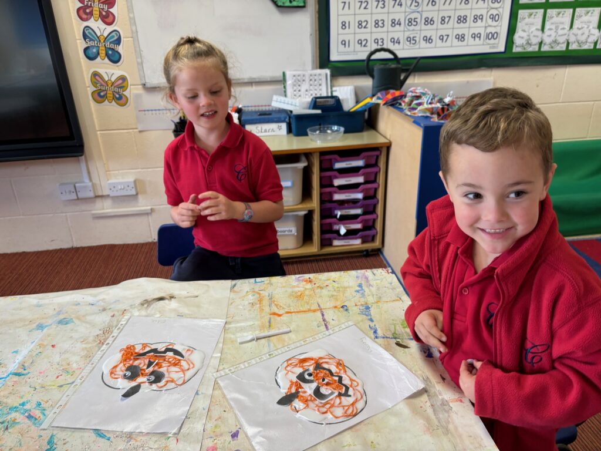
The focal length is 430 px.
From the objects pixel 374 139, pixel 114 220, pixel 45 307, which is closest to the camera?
pixel 45 307

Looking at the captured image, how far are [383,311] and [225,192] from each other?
2.15ft

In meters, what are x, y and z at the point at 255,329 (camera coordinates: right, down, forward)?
(-0.09, 0.21, 0.87)

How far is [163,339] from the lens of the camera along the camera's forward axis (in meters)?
0.85

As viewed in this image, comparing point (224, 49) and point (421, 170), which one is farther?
point (224, 49)

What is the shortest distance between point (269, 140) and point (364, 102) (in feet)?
1.80

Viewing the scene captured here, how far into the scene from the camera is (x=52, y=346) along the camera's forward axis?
2.73 feet

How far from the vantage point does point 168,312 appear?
3.05ft

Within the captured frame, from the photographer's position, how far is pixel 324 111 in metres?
2.33

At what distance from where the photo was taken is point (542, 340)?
0.68 m

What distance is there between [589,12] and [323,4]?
4.93 feet

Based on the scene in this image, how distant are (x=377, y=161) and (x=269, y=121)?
616mm

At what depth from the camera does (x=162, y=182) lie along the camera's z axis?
2.59m

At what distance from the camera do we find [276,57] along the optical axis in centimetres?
238

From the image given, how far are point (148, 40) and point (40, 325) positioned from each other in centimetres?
183

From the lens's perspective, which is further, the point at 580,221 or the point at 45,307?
the point at 580,221

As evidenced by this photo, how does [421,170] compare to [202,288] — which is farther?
[421,170]

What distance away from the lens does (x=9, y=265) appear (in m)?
2.54

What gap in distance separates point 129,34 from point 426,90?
162 centimetres

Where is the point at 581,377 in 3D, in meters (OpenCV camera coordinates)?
(0.42, 0.22, 0.64)

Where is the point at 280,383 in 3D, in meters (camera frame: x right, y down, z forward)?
(-0.03, 0.27, 0.73)

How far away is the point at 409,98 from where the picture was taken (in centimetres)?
208

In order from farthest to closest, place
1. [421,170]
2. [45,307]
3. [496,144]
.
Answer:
1. [421,170]
2. [45,307]
3. [496,144]
